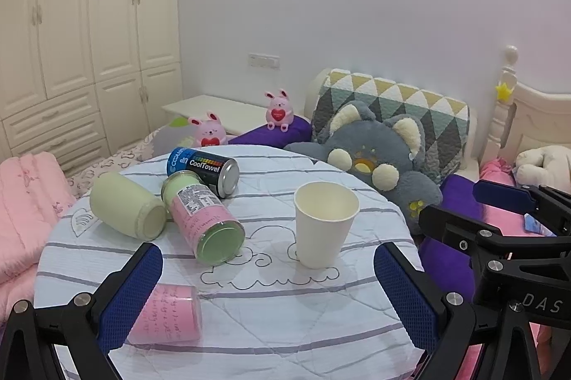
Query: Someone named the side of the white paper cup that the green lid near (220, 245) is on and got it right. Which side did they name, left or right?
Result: Left.
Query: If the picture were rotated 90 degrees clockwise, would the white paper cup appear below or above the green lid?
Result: Below.
